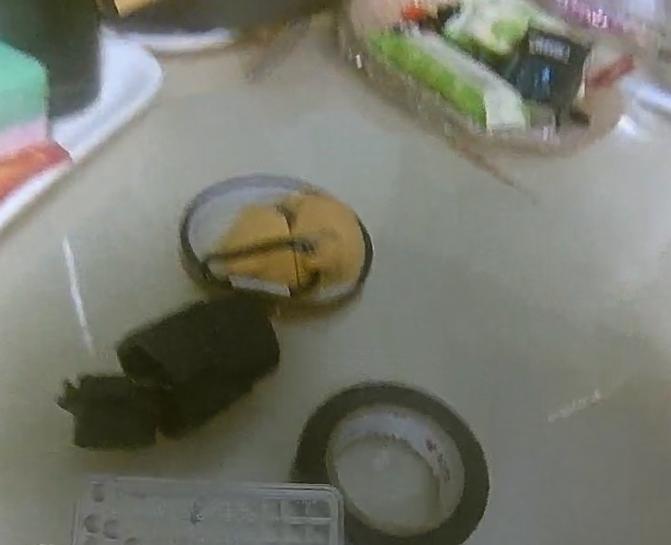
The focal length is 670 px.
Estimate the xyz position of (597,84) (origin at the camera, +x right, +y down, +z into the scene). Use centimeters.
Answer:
(21.5, -15.8, 50.0)

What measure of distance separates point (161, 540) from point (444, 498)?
0.147 meters

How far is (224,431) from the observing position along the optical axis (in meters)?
0.250

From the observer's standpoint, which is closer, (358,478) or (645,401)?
(358,478)

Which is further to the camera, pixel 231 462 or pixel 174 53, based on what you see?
pixel 174 53

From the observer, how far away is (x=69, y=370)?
252 millimetres

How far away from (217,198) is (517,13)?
0.328 metres

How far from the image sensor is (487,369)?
0.989 feet

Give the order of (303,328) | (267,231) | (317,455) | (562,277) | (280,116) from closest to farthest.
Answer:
1. (317,455)
2. (267,231)
3. (303,328)
4. (562,277)
5. (280,116)

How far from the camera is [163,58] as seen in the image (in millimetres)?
433

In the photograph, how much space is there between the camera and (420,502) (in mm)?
247

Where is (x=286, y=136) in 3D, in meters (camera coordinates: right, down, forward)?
(-0.027, -0.081, 0.393)

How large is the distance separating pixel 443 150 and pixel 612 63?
0.722 ft

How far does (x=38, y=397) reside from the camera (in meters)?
0.241

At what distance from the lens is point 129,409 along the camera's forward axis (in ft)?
0.689

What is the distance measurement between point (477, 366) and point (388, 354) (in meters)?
0.043

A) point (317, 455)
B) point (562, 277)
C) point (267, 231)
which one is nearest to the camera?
point (317, 455)

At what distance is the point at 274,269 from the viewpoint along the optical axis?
9.74 inches

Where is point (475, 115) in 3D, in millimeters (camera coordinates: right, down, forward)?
(90, -100, 410)

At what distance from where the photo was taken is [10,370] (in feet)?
0.806

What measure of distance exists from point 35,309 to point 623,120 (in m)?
0.476

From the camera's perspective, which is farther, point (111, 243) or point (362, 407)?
point (111, 243)

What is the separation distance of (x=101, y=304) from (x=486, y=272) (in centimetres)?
19.3
